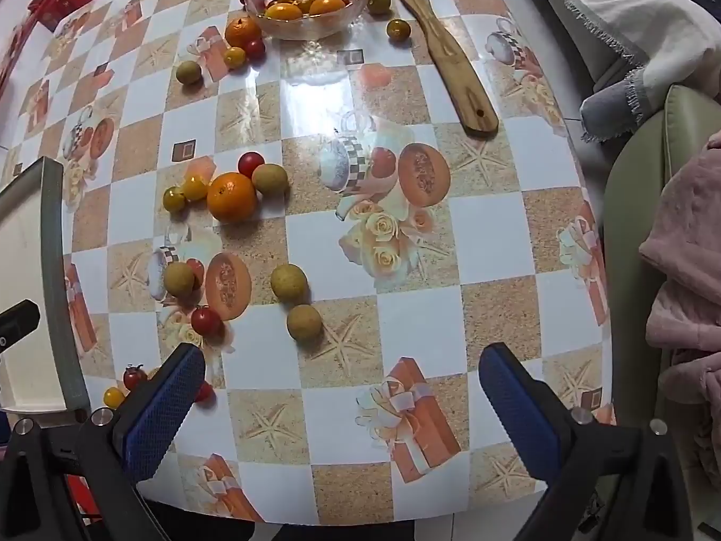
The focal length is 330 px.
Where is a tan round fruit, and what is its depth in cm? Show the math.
Pixel: (302, 321)
Opposite edges: (304, 304), (304, 341)
Apparent span = 341 - 304 = 37 px
Physical span ≈ 2.6 cm
Depth = focal length × physical span / apparent span = 330 × 2.6 / 37 = 23.2 cm
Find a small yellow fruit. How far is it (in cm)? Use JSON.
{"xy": [172, 199], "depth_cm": 24.5}
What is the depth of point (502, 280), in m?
0.23
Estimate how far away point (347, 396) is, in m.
0.23
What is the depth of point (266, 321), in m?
0.24
